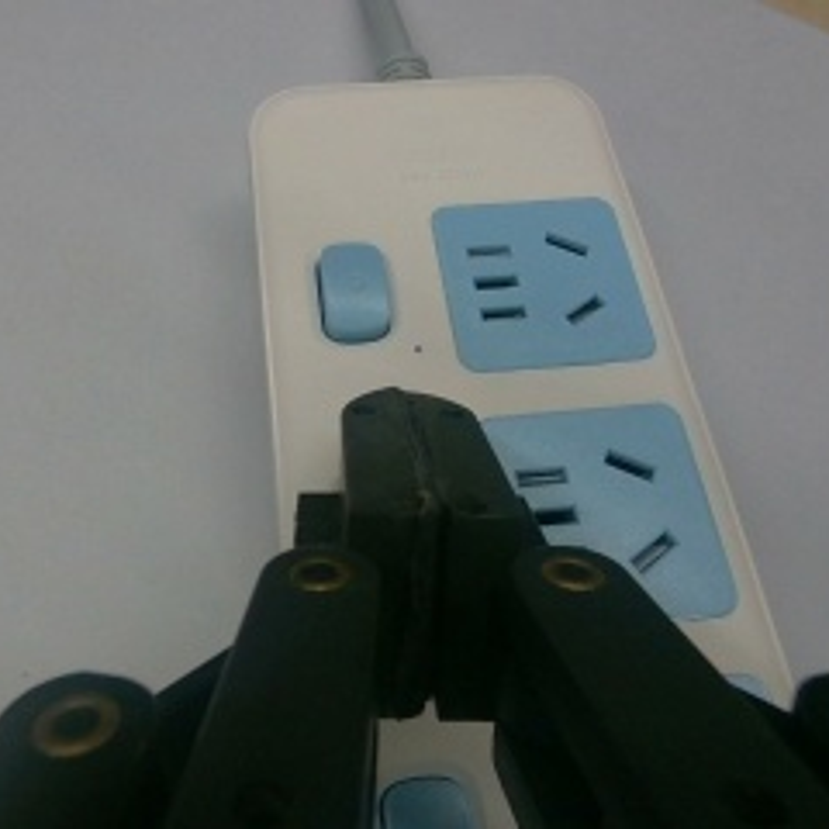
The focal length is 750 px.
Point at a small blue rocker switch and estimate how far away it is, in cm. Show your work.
Position in the image: (354, 291)
Endpoints: (318, 297), (390, 289)
Size in pixels = √((390 - 318)² + (297 - 289)²) = 72 px
Physical size ≈ 1.2 cm
Distance from the camera = focal length × physical size / size in pixels = 750 × 1.2 / 72 = 12.5 cm
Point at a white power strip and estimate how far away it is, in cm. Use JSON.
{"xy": [502, 347], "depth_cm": 12.5}
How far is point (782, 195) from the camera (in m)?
0.181
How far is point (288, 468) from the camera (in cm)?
10.5
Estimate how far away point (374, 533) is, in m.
0.076
